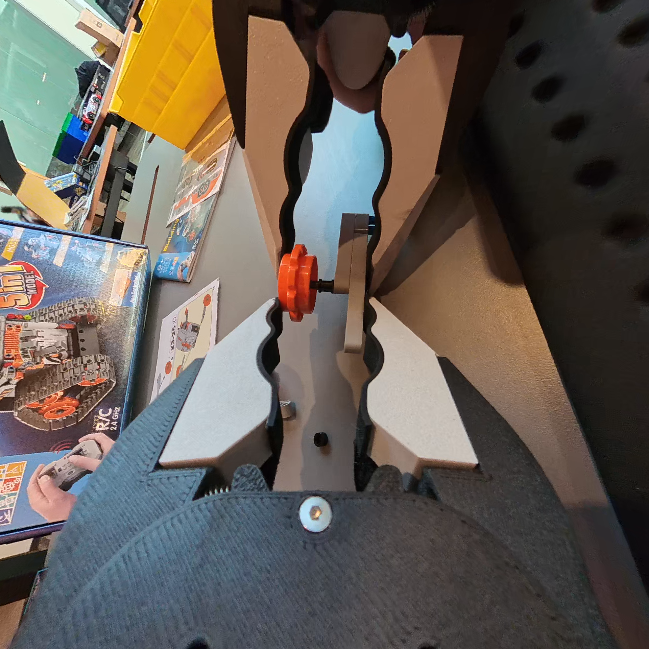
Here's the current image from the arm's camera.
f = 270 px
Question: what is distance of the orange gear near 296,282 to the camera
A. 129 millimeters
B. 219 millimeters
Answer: A

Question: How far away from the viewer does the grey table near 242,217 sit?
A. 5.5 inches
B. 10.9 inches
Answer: B

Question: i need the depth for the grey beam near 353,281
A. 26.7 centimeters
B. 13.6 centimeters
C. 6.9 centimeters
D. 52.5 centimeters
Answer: B

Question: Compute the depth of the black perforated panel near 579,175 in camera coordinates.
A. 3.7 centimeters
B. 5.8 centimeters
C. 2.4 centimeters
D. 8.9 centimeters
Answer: D

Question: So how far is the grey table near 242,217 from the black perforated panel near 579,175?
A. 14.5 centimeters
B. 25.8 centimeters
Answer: B

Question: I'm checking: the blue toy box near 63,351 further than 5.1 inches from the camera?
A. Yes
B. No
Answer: A

